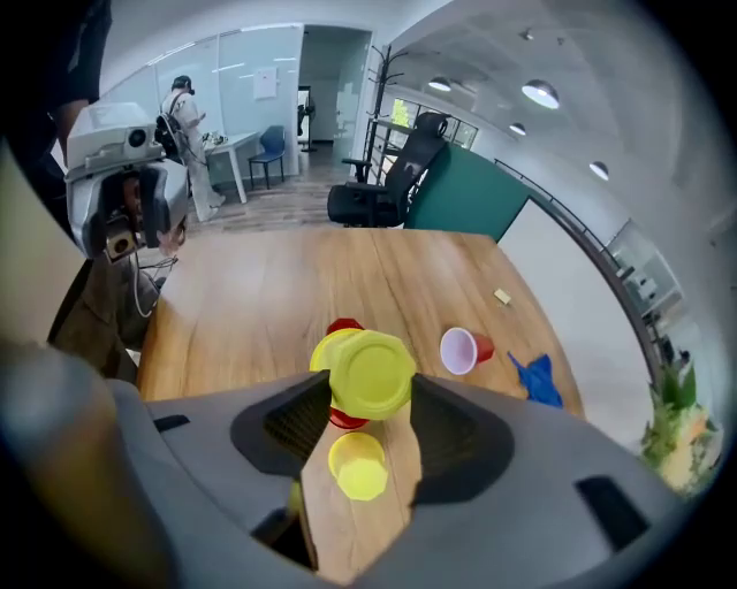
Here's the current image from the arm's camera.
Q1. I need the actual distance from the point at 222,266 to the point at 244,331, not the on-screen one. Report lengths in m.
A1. 0.182 m

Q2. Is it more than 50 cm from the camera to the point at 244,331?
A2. No

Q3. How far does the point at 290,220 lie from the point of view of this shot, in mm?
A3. 1707 mm

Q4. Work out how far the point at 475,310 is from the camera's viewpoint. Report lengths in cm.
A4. 35.9 cm

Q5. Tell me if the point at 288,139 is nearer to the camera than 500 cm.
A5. Yes

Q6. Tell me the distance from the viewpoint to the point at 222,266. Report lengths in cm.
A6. 31.8 cm

